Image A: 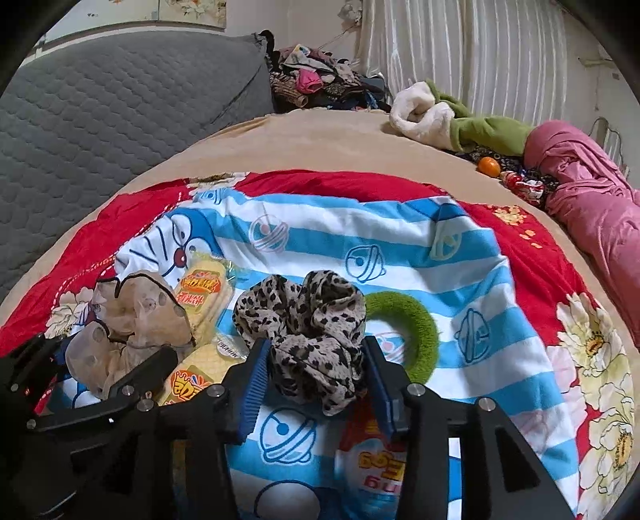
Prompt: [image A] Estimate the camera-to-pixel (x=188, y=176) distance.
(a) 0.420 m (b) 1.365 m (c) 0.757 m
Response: (a)

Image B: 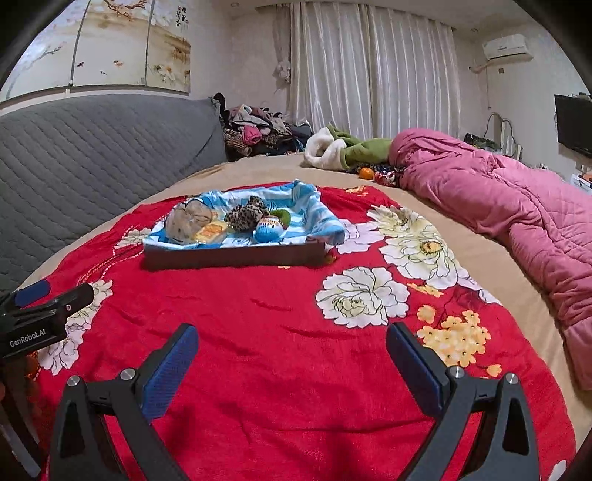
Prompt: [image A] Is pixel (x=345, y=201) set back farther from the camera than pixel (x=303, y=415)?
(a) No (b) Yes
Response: (b)

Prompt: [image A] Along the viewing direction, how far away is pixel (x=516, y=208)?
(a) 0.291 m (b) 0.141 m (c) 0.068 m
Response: (a)

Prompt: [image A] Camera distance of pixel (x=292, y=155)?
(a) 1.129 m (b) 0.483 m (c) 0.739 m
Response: (b)

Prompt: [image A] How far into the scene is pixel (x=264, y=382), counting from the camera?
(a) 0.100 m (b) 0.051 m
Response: (a)

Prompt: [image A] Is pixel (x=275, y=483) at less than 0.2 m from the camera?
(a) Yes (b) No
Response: (a)

